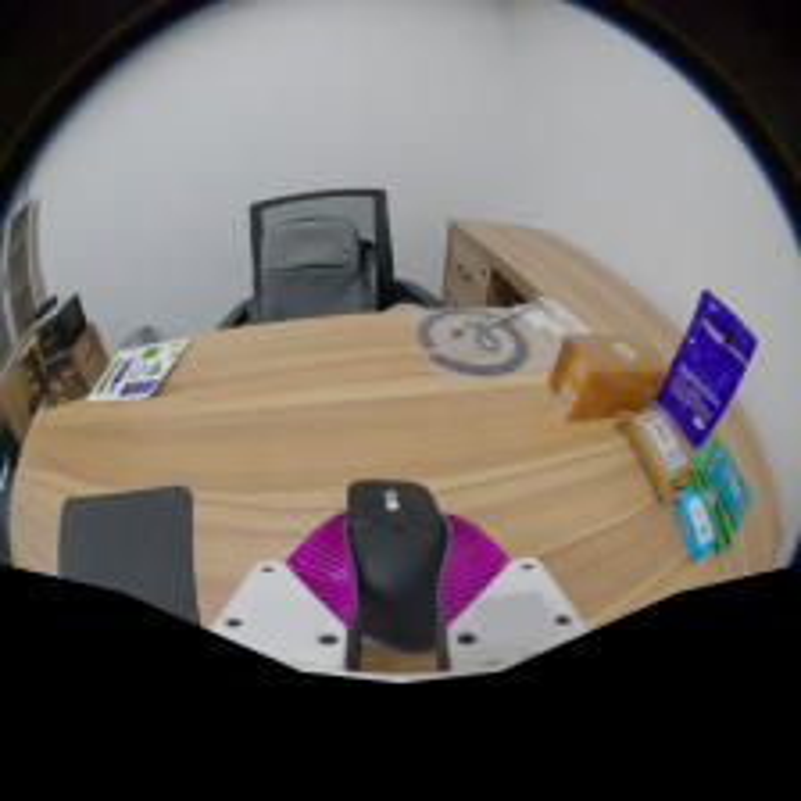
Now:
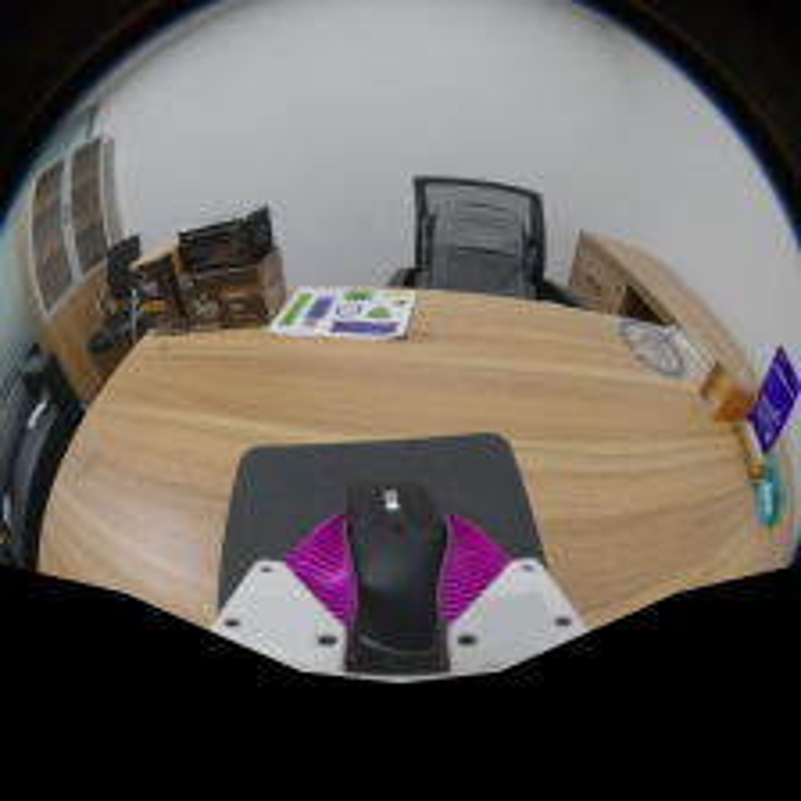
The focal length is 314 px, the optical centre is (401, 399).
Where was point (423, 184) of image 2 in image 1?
[259, 209]
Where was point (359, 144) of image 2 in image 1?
[227, 176]
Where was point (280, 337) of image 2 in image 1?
[94, 405]
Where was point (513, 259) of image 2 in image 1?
[346, 268]
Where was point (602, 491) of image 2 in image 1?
[280, 556]
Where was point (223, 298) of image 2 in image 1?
[62, 377]
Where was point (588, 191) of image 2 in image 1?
[466, 176]
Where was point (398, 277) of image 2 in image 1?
[236, 311]
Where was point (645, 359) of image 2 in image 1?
[445, 359]
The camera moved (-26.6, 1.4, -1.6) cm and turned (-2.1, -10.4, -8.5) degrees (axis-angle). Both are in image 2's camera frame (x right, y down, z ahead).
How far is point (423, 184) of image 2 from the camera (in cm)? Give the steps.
Same point in image 1: (259, 209)
Lens distortion: too large to triangulate
Depth ≈ 79.0 cm
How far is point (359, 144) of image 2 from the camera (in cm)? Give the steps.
Same point in image 1: (227, 176)
Lens distortion: too large to triangulate
Depth ≈ 110.1 cm
